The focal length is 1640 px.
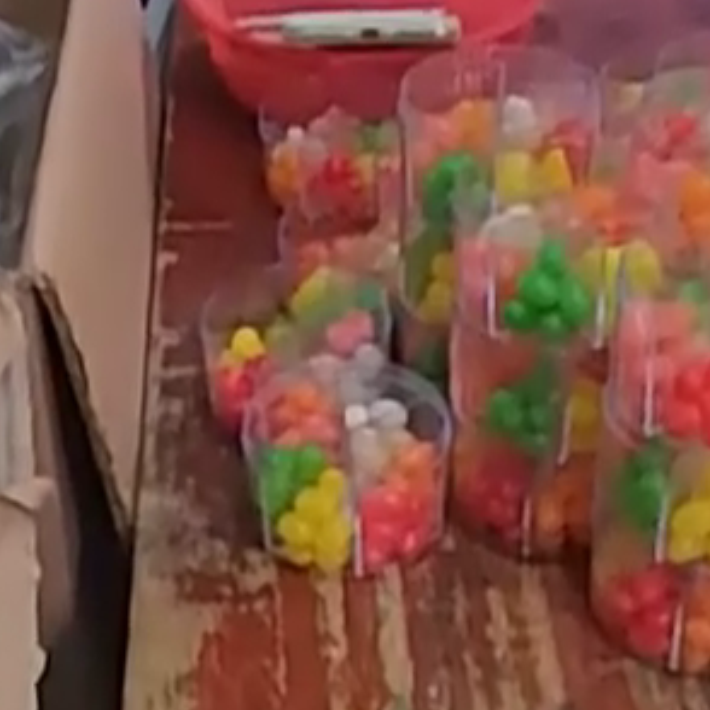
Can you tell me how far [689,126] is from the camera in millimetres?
506

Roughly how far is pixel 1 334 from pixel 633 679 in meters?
0.21

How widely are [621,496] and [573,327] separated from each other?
0.05 metres

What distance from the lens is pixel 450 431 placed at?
52.2 centimetres

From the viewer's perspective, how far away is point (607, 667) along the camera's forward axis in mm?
484

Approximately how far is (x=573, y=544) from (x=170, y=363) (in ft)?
0.59

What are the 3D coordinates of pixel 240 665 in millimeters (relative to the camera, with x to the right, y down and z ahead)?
(-35, 94, 491)

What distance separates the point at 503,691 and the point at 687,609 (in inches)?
2.31

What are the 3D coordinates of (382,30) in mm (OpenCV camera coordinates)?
(12, -137, 698)

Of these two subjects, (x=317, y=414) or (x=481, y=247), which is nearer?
(x=481, y=247)

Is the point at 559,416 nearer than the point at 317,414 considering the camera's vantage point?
Yes

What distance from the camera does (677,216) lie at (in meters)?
0.49

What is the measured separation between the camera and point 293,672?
19.32 inches

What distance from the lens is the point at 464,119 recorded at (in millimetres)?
554

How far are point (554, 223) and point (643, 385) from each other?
68 mm

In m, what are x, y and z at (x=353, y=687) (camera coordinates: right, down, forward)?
(0.000, 0.098, 0.482)

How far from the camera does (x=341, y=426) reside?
1.802 ft

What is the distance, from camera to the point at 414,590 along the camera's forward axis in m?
0.52

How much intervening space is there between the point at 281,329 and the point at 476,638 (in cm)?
15.1

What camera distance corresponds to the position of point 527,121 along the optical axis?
1.783ft
